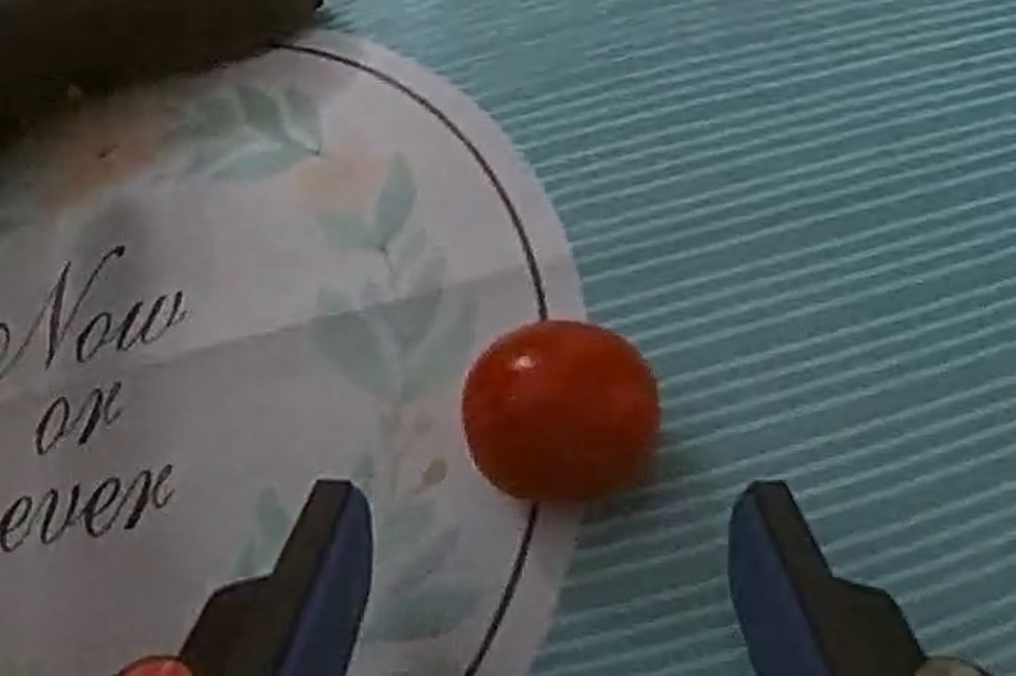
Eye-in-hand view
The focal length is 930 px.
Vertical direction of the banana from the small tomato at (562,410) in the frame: up
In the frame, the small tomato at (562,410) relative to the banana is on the right.
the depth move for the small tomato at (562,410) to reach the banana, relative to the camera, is farther
